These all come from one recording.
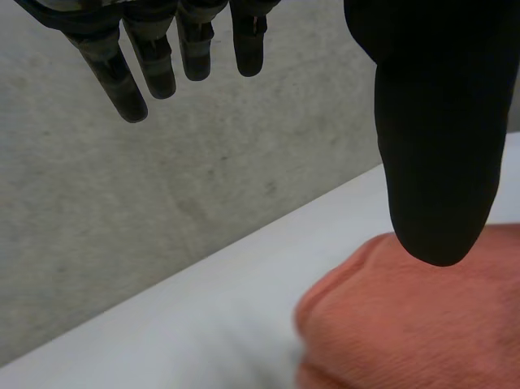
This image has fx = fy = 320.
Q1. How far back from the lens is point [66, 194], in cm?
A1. 53.5 cm.

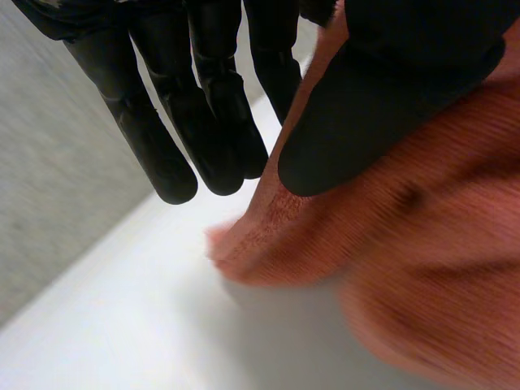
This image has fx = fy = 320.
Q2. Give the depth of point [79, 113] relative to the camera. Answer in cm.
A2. 52.4 cm.

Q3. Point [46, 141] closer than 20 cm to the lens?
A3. No.

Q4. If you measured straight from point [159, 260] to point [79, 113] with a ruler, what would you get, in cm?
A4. 34.5 cm.

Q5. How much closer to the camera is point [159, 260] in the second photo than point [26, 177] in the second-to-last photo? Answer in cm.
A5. 18.2 cm.

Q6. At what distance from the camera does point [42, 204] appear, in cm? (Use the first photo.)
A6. 52.0 cm.

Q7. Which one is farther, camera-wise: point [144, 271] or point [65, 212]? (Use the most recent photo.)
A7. Point [65, 212].

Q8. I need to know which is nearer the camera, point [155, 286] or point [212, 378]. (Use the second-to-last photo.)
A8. Point [212, 378].

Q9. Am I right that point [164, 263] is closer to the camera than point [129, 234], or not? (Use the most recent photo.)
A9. Yes.

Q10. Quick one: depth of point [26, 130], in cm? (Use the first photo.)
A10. 50.9 cm.

